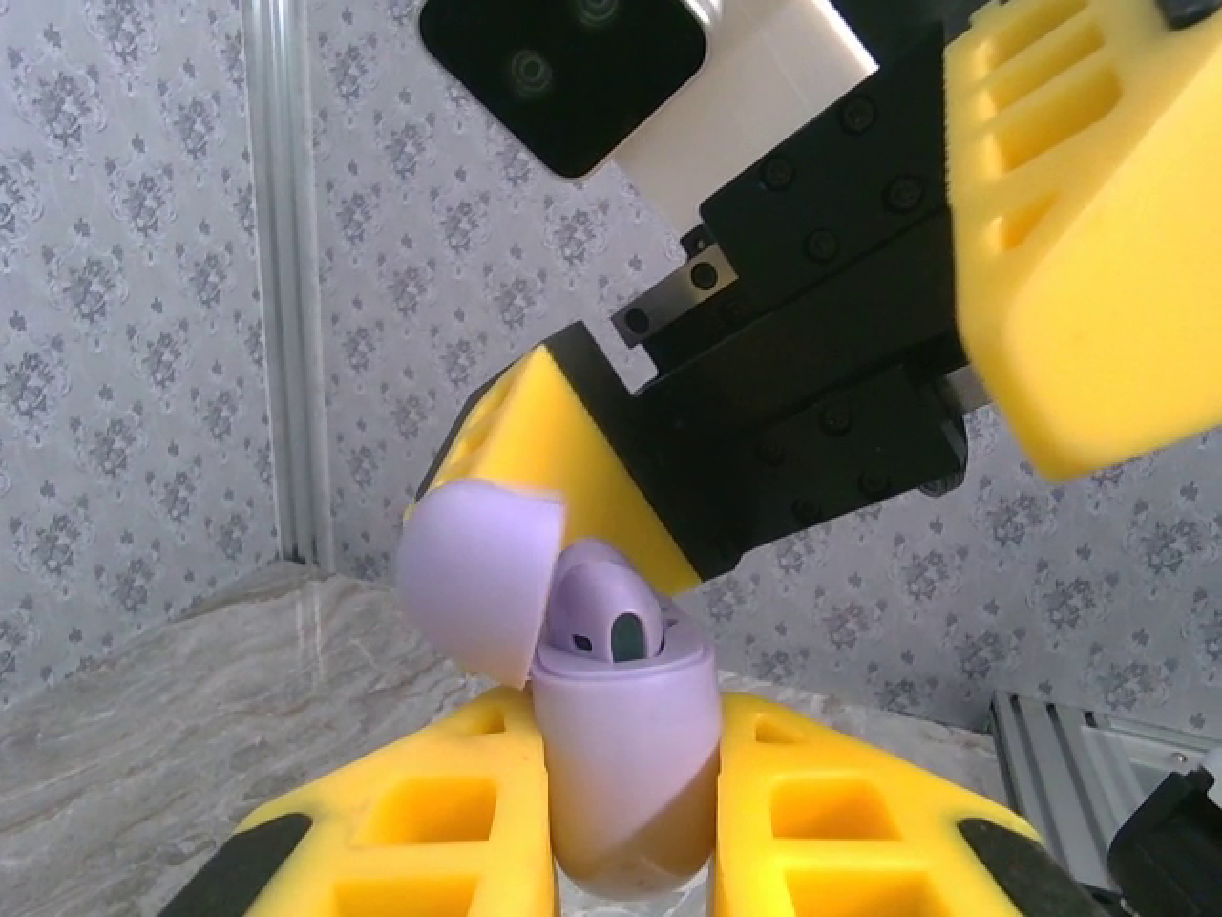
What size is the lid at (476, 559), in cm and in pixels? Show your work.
Physical size ≈ 1.8 cm
Endpoints: (454, 658), (494, 485)
Apparent size = √((494 − 454)² + (658 − 485)²) = 178 px
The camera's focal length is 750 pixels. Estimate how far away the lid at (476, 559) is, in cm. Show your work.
Distance = focal length × physical size ÷ apparent size = 750 × 1.8 ÷ 178 = 7.6 cm
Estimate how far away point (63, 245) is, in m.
0.56
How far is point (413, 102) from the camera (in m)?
0.69
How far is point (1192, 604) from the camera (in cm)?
59.6
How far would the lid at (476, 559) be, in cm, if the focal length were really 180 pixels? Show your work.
Distance = focal length × physical size ÷ apparent size = 180 × 1.8 ÷ 178 = 1.8 cm
